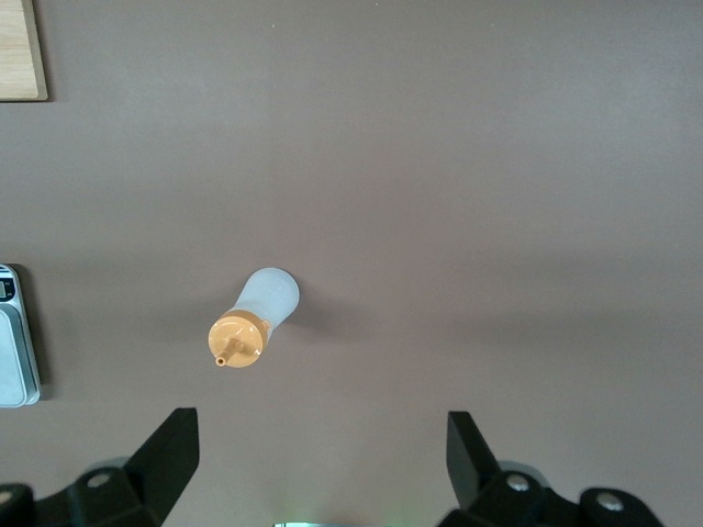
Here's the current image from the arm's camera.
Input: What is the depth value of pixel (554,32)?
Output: The depth is 46.7 cm.
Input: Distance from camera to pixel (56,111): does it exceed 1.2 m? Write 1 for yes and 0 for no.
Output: 0
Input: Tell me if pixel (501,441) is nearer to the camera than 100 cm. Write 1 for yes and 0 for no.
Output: 1
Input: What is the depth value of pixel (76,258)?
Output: Maybe 55.9 cm.
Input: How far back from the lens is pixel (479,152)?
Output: About 50.1 cm.
